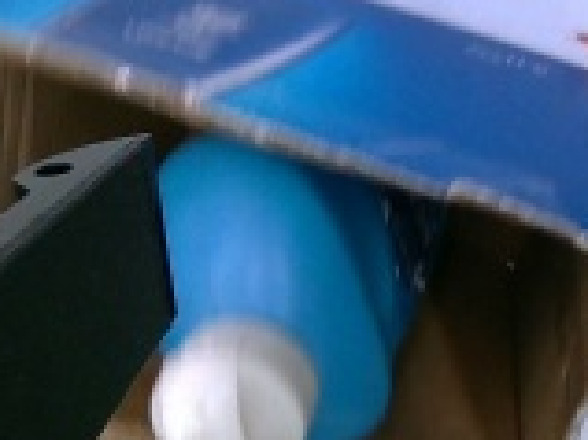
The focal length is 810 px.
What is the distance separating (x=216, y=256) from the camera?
195mm

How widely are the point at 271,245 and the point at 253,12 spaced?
3.73 inches

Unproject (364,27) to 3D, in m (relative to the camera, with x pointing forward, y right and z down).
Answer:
(0.275, 0.024, -0.066)

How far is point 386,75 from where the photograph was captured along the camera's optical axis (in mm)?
230

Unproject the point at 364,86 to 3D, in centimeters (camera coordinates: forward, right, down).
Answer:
(21.5, 1.9, -3.6)

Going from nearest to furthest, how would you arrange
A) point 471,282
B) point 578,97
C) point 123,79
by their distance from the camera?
1. point 123,79
2. point 578,97
3. point 471,282

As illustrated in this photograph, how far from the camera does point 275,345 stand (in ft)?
0.607

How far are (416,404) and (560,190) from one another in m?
0.104

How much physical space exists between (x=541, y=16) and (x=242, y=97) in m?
0.174

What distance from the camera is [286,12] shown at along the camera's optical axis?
26.8 cm

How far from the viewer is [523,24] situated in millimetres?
311

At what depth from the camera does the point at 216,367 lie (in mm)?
180

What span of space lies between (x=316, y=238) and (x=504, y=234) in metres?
0.167

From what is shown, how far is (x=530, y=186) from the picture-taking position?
0.181 meters

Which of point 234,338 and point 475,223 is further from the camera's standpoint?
point 475,223

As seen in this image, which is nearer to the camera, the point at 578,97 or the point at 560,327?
the point at 560,327

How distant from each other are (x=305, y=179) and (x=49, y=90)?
2.99 inches

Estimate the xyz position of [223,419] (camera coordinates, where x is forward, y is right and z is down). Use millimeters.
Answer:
(177, -13, 41)

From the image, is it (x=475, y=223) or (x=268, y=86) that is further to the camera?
(x=475, y=223)

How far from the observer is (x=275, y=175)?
0.665ft

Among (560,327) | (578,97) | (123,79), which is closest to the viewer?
(123,79)

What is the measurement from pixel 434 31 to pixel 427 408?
0.138m

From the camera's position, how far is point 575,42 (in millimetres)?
308
